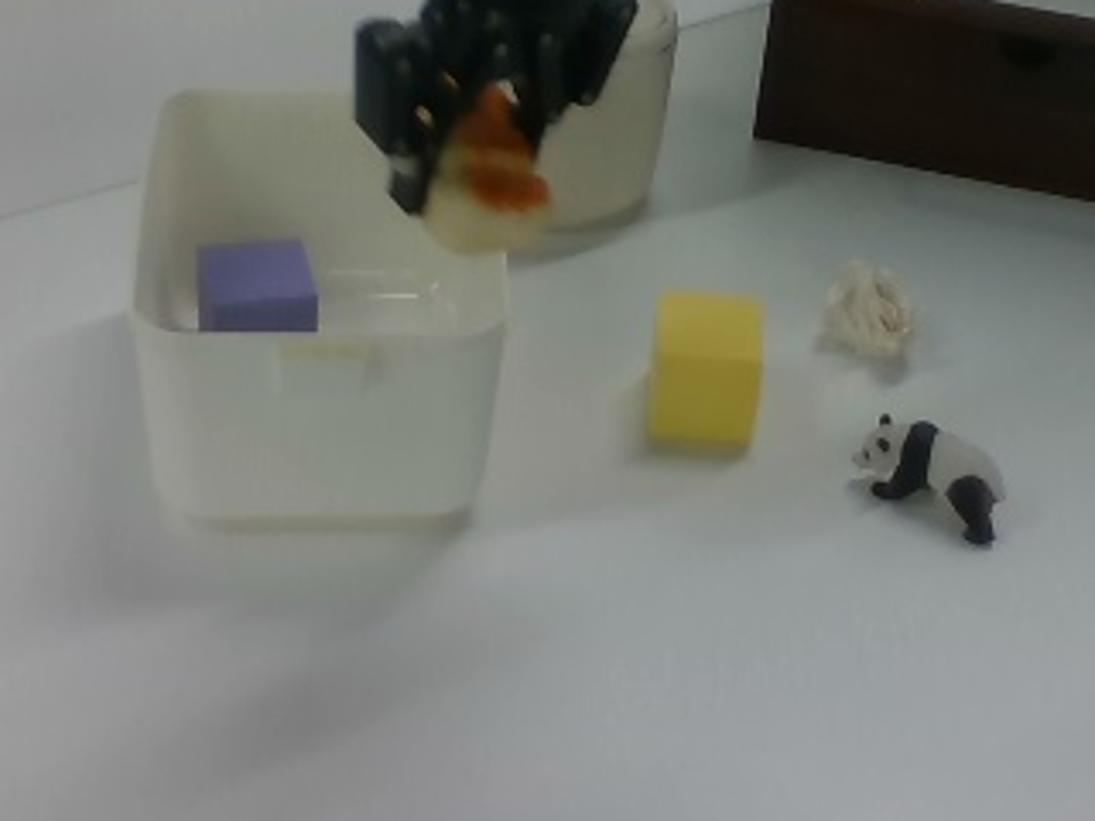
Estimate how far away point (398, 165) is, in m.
0.936
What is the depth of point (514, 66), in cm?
92.6
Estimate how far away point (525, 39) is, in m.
0.917
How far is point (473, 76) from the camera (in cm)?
90.2
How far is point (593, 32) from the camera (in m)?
0.957
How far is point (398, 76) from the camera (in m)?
0.878
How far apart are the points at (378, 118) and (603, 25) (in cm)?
11.3
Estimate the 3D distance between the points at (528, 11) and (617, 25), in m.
0.089
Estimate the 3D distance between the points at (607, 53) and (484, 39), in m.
0.081
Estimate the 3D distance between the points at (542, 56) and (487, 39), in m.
0.032
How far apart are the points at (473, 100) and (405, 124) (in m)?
0.033
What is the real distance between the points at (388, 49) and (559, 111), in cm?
11.7
